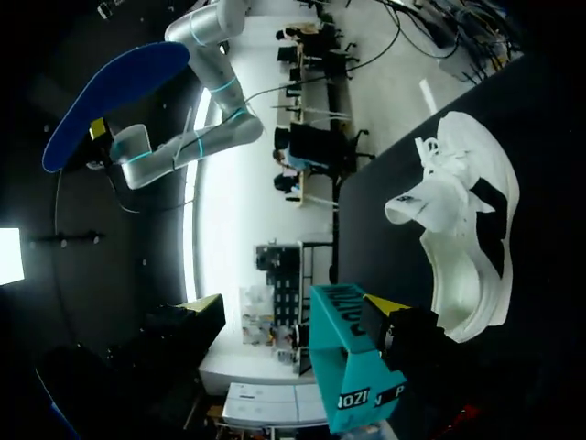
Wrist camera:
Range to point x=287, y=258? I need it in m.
I'd estimate 2.76m.
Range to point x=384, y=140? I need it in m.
I'd estimate 1.69m.
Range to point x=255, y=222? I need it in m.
I'd estimate 3.14m.
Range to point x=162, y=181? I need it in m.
I'd estimate 2.73m.
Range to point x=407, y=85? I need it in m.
I'd estimate 1.12m.
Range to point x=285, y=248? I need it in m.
I'd estimate 2.76m.
